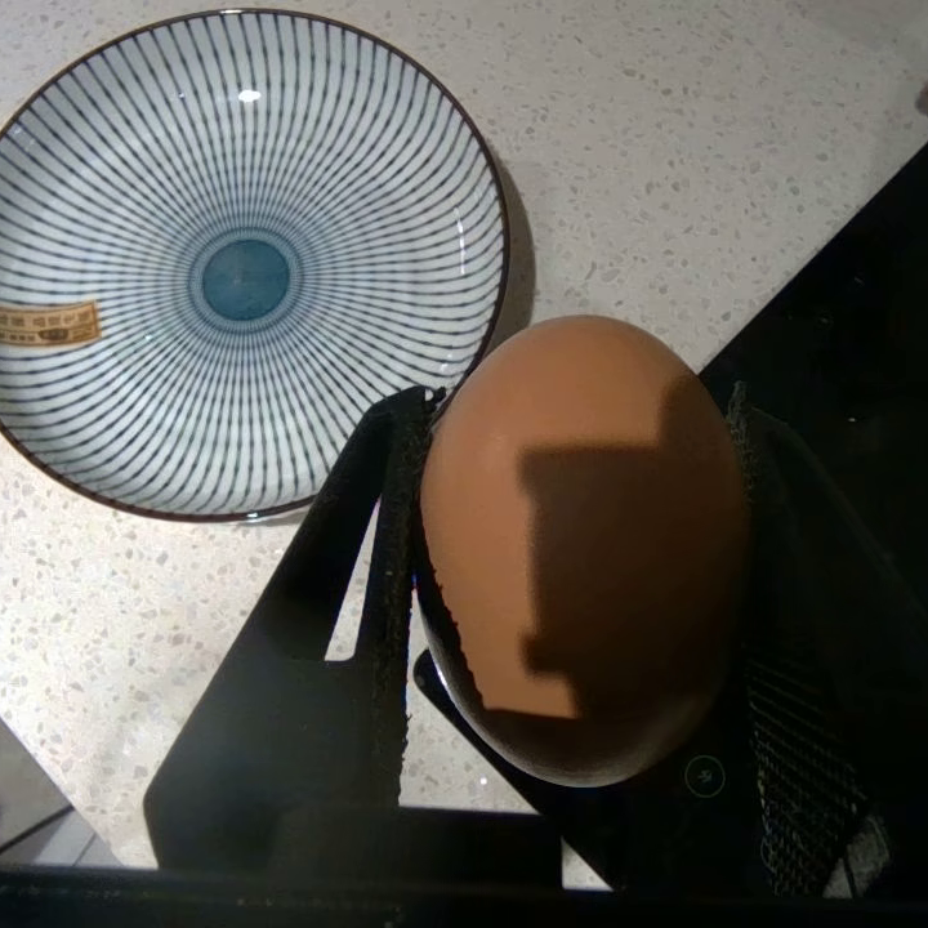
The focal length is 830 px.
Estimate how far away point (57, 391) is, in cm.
27.2
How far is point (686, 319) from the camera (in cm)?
28.5
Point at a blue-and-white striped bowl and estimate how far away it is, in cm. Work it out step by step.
Location: (227, 253)
Opposite edges: (0, 427), (441, 88)
Size in the image = sqrt((441 - 0)^2 + (427 - 88)^2) = 556 px
Actual size ≈ 17.7 cm
Depth = focal length * actual size / size in the image = 830 * 17.7 / 556 = 26.4 cm
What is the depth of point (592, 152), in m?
0.301
